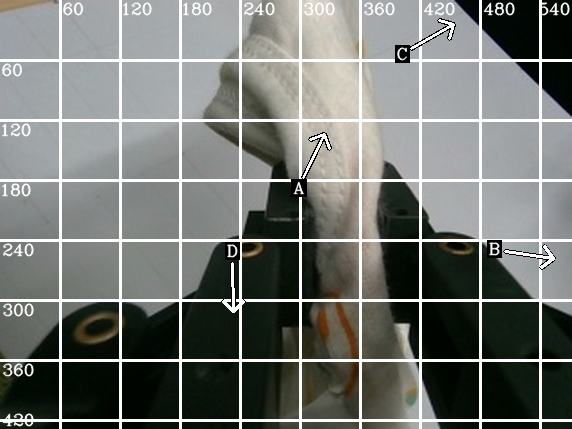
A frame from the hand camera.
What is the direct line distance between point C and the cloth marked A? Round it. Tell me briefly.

About 44 centimeters.

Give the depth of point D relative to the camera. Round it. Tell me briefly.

6 centimeters, roughly.

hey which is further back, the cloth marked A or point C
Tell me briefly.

Point C, it's more distant.

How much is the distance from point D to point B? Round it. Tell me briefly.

roughly 36 centimeters

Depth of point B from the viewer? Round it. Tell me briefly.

Close to 33 centimeters.

